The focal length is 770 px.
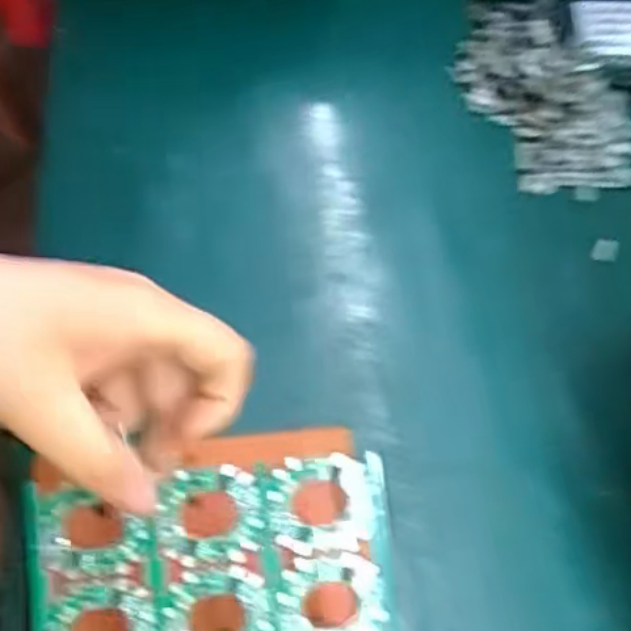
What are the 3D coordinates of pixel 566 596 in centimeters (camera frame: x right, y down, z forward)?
(10.4, 11.8, 35.8)

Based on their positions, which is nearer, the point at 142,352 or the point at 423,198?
the point at 142,352

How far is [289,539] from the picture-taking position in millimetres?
274

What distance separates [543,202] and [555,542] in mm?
188

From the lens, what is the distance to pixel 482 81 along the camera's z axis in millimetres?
481

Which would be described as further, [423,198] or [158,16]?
[158,16]

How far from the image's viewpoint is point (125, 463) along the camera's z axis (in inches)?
9.33

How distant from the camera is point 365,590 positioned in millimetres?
278

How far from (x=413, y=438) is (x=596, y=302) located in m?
0.129

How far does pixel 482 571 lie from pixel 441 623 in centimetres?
3.0

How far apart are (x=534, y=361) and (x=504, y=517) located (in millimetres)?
83

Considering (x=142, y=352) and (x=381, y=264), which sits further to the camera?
(x=381, y=264)

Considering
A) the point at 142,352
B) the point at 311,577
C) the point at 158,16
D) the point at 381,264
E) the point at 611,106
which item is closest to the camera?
the point at 142,352

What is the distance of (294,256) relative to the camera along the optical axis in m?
0.415

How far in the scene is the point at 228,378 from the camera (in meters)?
0.258

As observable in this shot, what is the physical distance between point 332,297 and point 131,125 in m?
0.390

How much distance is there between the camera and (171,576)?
0.867 ft

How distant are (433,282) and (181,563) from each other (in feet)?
0.710

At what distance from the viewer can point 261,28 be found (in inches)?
22.59

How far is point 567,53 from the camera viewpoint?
18.80 inches

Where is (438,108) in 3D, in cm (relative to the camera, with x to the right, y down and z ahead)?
(7.4, -13.0, 48.8)

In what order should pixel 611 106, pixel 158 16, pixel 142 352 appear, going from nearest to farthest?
pixel 142 352
pixel 611 106
pixel 158 16

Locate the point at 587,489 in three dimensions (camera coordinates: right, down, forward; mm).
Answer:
(120, 78, 381)
